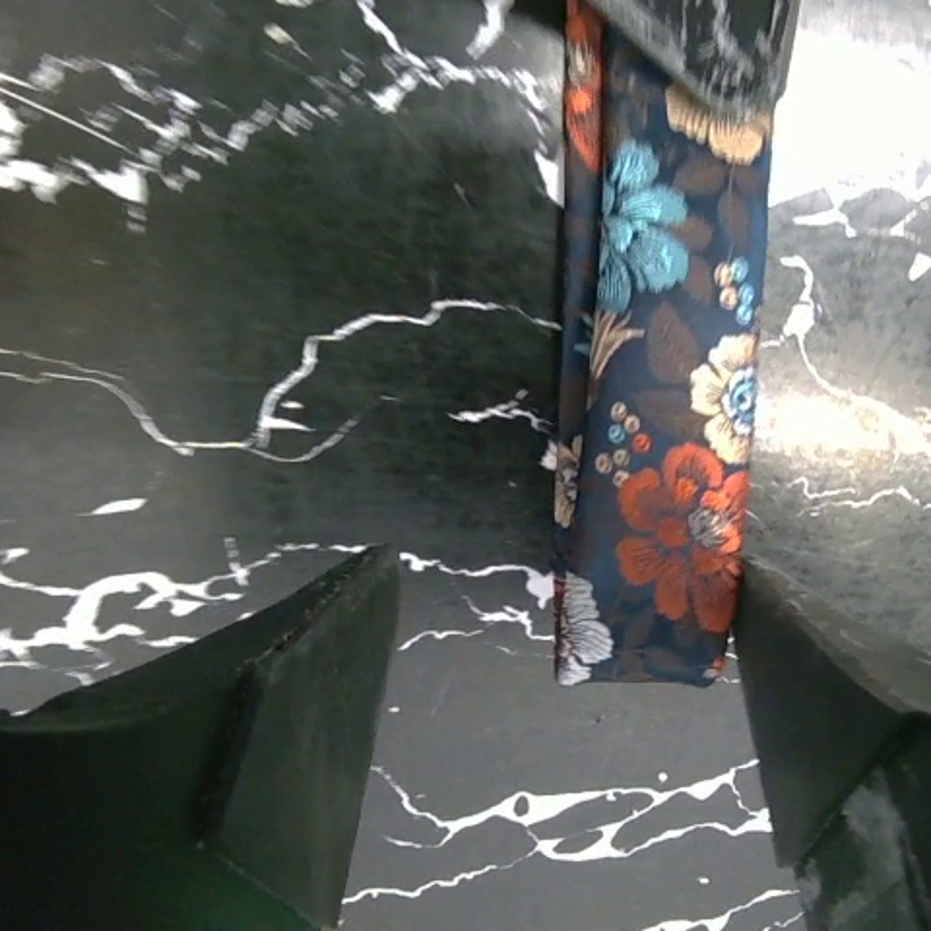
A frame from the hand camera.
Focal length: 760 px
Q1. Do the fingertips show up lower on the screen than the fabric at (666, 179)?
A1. yes

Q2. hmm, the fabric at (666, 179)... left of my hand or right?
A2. right

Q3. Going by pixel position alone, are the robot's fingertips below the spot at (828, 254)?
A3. yes

